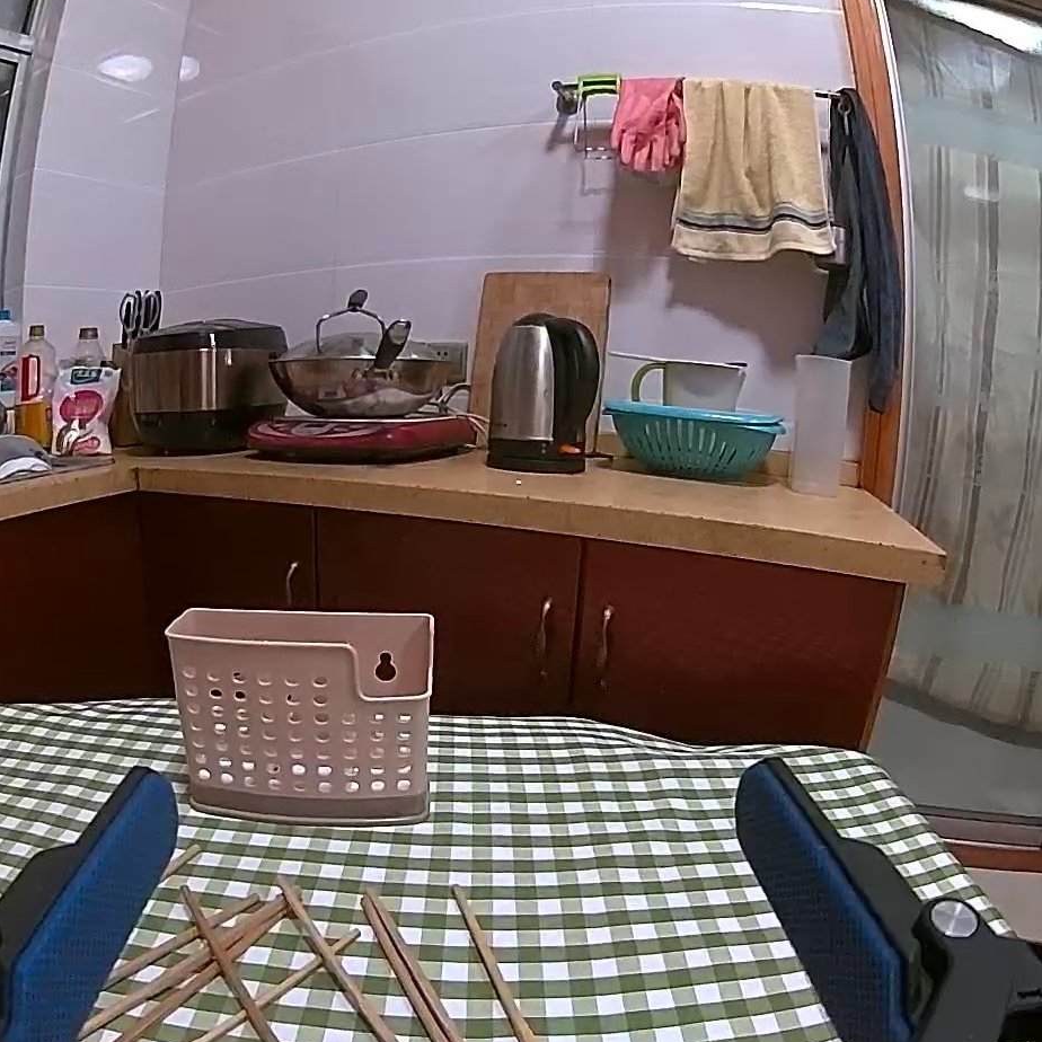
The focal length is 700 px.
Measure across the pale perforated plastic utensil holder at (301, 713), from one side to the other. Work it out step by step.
True span ≈ 15.9 cm
Edge pixels: (296, 823), (301, 611)
Apparent span = √((301 − 296)² + (823 − 611)²) = 212 px
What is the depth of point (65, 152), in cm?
124.9
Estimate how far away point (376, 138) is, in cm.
131.5
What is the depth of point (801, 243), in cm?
94.9
